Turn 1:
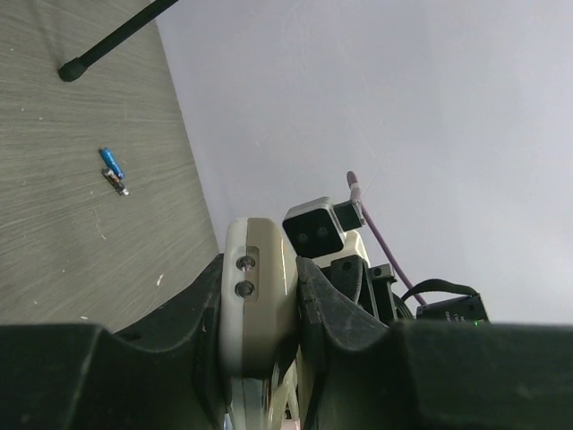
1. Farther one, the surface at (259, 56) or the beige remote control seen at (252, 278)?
surface at (259, 56)
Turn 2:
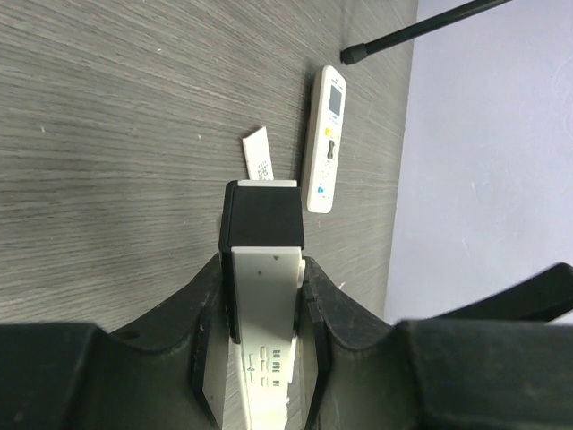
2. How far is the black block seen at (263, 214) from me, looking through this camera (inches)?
4.6
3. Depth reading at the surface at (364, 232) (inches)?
23.0
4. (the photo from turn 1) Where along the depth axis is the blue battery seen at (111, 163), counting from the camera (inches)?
18.2
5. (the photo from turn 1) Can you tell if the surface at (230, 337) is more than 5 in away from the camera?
No.
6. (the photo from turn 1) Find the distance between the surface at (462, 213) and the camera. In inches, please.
31.6
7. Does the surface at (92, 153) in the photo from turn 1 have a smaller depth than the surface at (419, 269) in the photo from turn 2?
Yes.
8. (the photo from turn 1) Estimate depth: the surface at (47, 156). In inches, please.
14.3
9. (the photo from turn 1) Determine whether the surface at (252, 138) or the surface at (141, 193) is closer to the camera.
surface at (141, 193)
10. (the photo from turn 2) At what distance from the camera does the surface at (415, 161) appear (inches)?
29.7
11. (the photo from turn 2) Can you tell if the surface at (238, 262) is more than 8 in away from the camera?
No.
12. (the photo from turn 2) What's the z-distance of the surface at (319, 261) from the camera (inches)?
17.1
